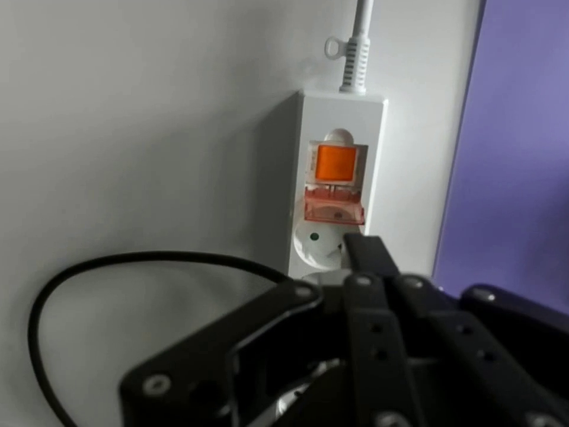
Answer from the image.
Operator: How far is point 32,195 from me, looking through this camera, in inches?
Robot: 12.1 inches or so.
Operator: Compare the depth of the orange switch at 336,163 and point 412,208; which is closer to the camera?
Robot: the orange switch at 336,163
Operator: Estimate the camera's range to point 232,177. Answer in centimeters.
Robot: Maybe 29.6 centimeters.
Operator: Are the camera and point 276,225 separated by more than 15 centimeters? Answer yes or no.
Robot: yes
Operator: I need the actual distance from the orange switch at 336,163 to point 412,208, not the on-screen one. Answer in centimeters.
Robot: The distance is about 7.5 centimeters.
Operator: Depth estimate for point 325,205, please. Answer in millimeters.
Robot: Estimated at 255 millimeters.
